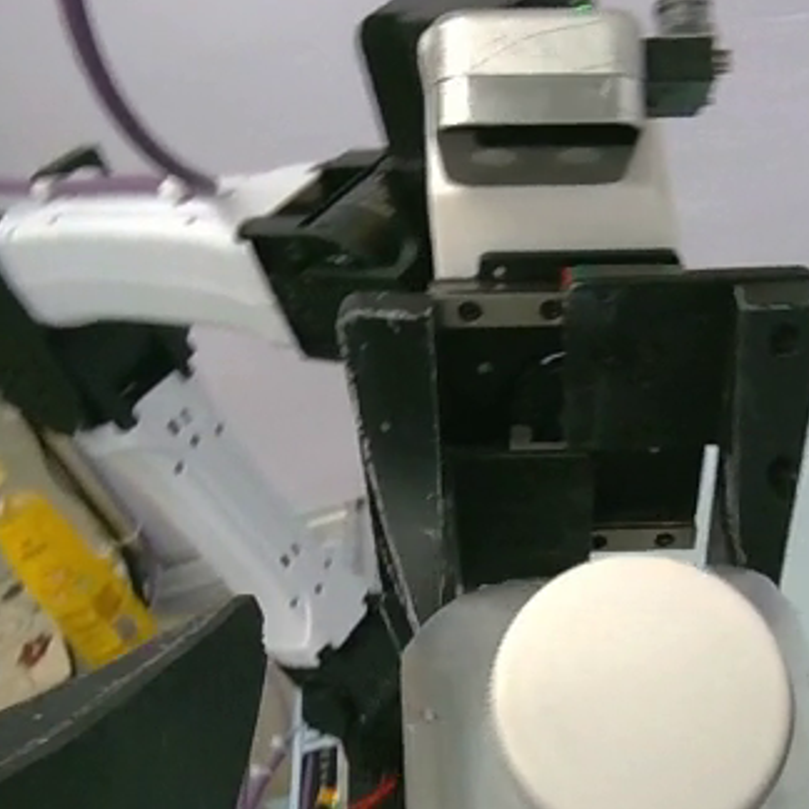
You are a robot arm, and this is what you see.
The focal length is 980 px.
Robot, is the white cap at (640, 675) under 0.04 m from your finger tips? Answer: yes
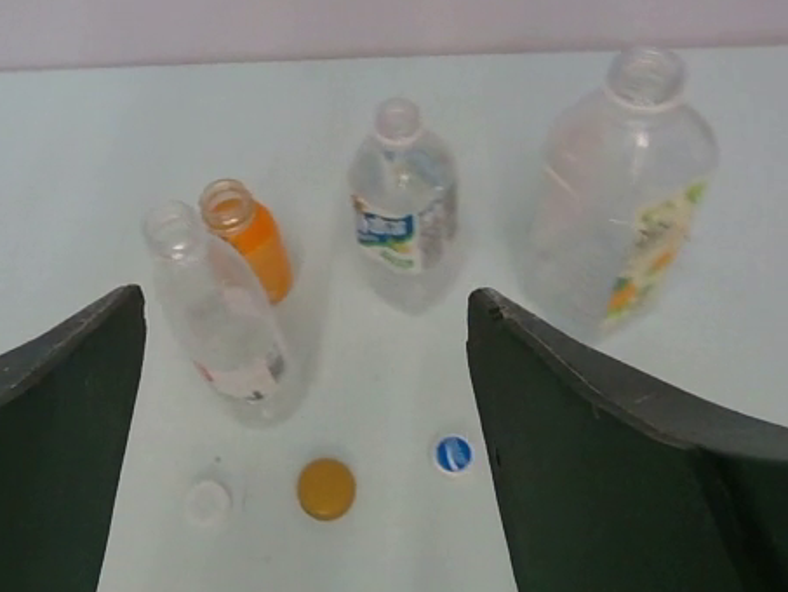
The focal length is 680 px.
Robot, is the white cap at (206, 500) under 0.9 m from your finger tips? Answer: yes
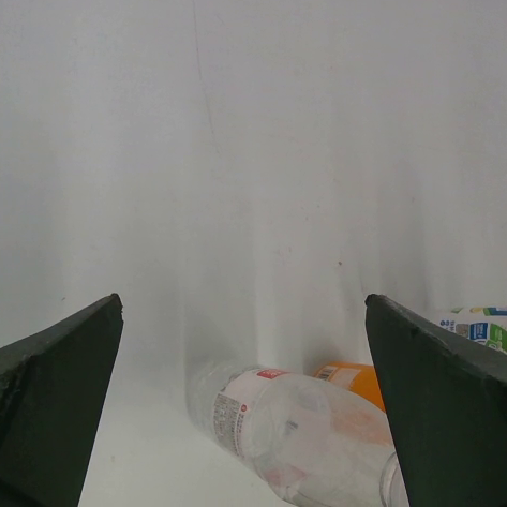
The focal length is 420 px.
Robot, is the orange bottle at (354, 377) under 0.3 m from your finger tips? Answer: yes
